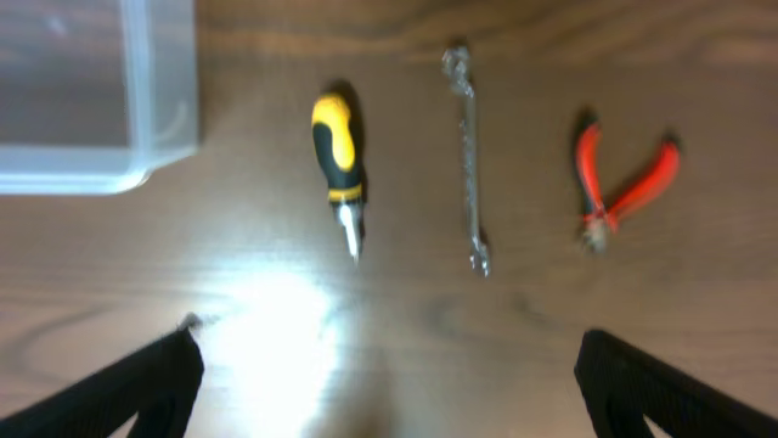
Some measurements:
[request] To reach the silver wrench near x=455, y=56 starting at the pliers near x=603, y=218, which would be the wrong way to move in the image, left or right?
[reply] right
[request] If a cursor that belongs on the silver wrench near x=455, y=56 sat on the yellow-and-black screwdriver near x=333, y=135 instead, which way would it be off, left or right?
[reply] left
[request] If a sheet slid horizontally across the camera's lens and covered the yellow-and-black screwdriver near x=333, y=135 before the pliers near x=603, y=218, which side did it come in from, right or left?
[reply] left
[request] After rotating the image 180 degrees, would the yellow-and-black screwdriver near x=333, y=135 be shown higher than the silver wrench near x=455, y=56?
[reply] yes
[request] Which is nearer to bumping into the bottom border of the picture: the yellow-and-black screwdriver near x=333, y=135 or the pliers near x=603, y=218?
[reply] the pliers
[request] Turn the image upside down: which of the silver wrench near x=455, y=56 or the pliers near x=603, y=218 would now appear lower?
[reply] the silver wrench
